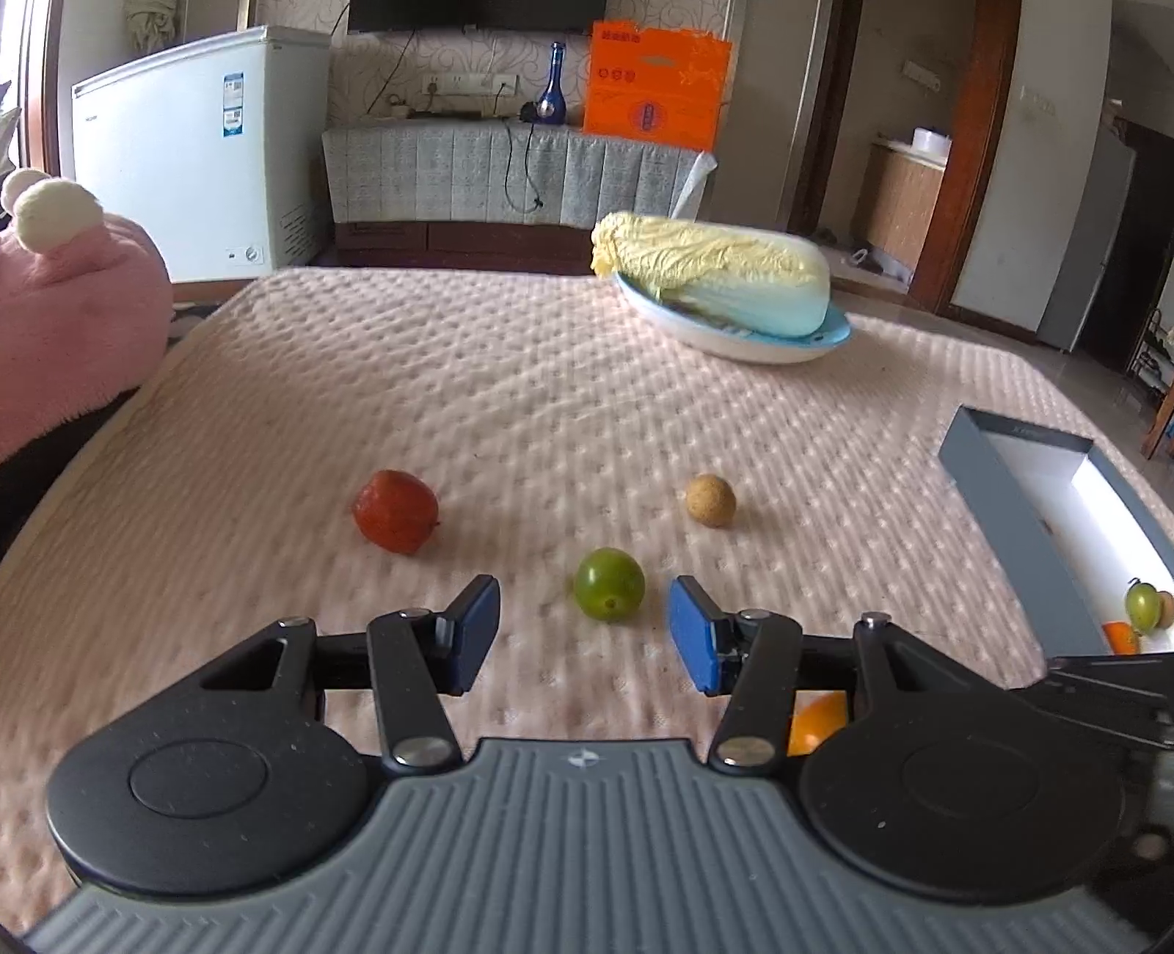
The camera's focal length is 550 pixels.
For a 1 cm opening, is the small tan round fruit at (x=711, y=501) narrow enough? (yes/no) no
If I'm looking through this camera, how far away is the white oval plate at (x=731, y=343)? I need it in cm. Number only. 36.2
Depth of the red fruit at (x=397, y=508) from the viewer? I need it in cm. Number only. 20.2
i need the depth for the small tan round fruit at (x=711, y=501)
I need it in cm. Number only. 24.0
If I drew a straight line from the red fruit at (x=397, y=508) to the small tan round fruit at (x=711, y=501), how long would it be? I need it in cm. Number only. 13.4
